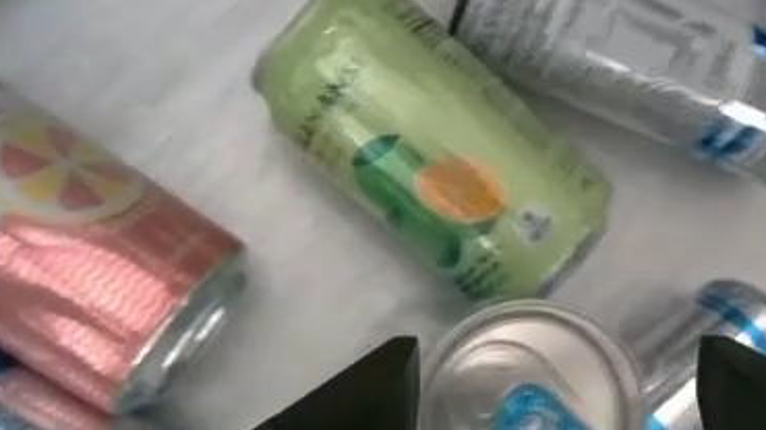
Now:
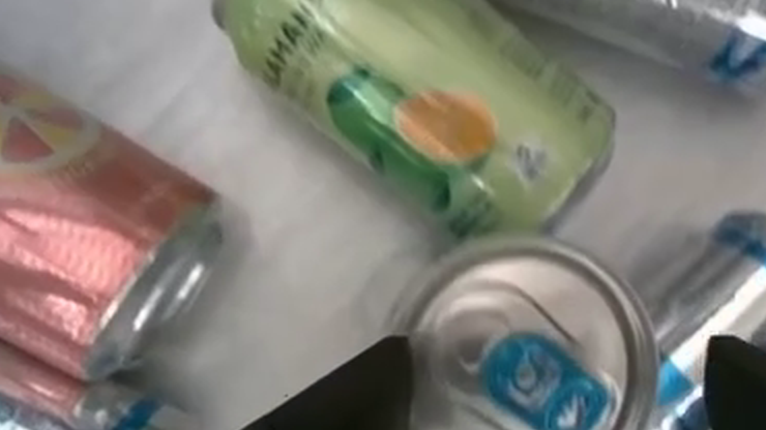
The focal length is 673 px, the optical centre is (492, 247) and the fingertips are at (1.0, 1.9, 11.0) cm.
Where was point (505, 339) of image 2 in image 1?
[514, 391]
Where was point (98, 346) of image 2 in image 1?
[128, 382]
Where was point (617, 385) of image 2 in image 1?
out of view
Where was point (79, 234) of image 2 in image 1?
[121, 278]
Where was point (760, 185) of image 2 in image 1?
[741, 256]
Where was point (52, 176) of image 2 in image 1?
[101, 224]
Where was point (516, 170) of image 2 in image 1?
[521, 233]
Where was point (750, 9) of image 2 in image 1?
[734, 98]
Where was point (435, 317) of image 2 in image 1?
[453, 369]
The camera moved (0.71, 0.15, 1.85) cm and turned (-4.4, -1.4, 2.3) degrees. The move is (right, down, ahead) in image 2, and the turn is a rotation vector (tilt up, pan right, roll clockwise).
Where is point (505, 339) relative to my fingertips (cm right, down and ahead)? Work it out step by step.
Same point in image 1: (514, 391)
Lens distortion: small
With the camera's turn undone = (514, 391) rotated by (4.4, 1.4, -2.3) degrees = (535, 337)
Shift in x = 535 - 505 = 30 px
Pixels from centre = 535 - 492 = 43 px
Depth = (focal length * move right - pixels from centre * move ahead) / shift = (673 * 0.71 - 43 * 1.85) / 30 = (477.83 - 79.55) / 30 = 398.28 / 30 = 13.3 cm
Right of the camera = (x - centre x) * depth / focal length = (505 - 492) * 13.3 / 673 = 0.3 cm
Down from the camera = (y - centre y) * depth / focal length = (339 - 247) * 13.3 / 673 = 1.8 cm
From the fingertips = (right, down, depth) - fingertips = (0.3, 1.8, 13.3) - (1.0, 1.9, 11.0) = (-0.7, -0.1, 2.3) cm
Is that point where the fingertips would close? no
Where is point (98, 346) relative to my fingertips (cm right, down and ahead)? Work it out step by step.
Same point in image 1: (128, 382)
Lens distortion: small
With the camera's turn undone = (128, 382) rotated by (4.4, 1.4, -2.3) degrees = (158, 341)
Shift in x = 158 - 98 = 60 px
Pixels from centre = 158 - 492 = -334 px
Depth = (focal length * move right - pixels from centre * move ahead) / shift = (673 * 0.71 - (-334) * 1.85) / 60 = (477.83 - (-617.9)) / 60 = 1095.73 / 60 = 18.3 cm
Right of the camera = (x - centre x) * depth / focal length = (98 - 492) * 18.3 / 673 = -10.7 cm
Down from the camera = (y - centre y) * depth / focal length = (346 - 247) * 18.3 / 673 = 2.7 cm
From the fingertips = (right, down, depth) - fingertips = (-10.7, 2.7, 18.3) - (1.0, 1.9, 11.0) = (-11.7, 0.8, 7.3) cm
Is that point where the fingertips would close? no
